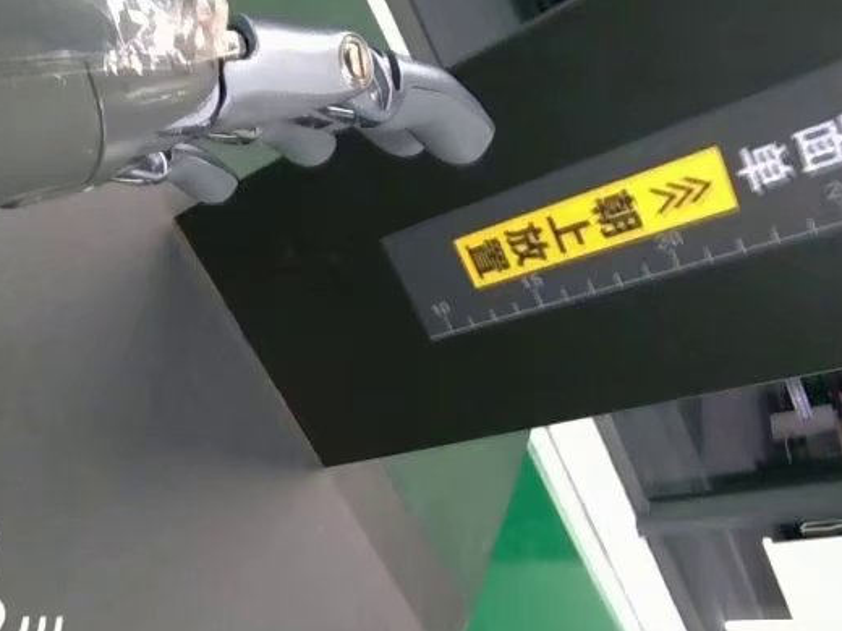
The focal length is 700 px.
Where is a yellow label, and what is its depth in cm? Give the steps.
Location: (679, 193)
Edge pixels: (463, 266), (729, 177)
Span in the image = √((729 - 463)² + (266 - 177)²) = 280 px
Real span ≈ 9.3 cm
Depth = focal length × real span / span in the image = 700 × 9.3 / 280 = 23.3 cm
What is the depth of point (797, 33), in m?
0.194
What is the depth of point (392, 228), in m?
0.280
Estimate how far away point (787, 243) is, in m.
0.220
